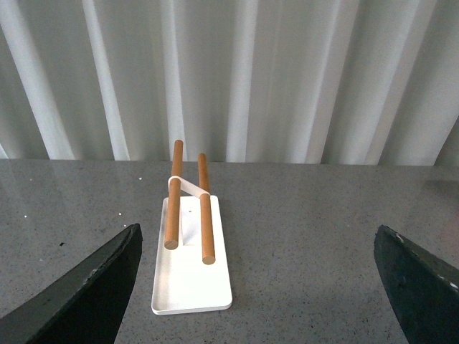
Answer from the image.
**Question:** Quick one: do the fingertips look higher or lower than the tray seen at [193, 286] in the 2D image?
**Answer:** Higher.

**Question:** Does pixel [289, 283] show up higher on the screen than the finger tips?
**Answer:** No.

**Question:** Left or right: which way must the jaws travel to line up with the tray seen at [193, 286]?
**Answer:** Left.

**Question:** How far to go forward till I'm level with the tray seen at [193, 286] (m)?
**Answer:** 0.199m.

